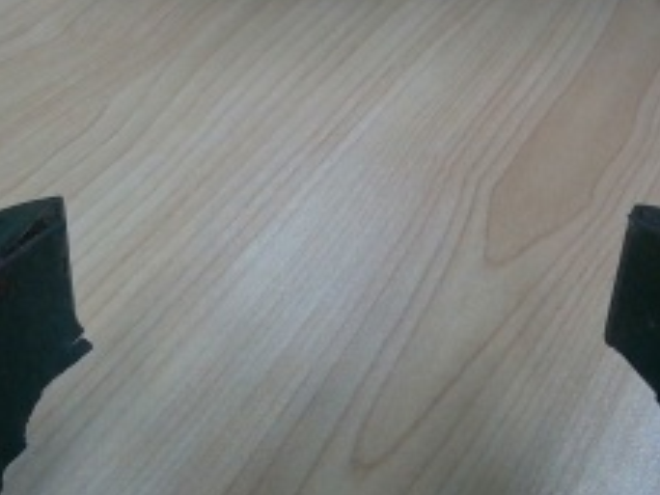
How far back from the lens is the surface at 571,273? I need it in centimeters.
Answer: 15.4
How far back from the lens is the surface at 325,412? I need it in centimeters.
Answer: 13.6
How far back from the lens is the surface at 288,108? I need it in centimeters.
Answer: 19.4
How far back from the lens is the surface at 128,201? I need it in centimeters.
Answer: 17.4
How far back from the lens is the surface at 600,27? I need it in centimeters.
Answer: 20.8
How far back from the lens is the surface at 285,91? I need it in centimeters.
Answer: 19.9
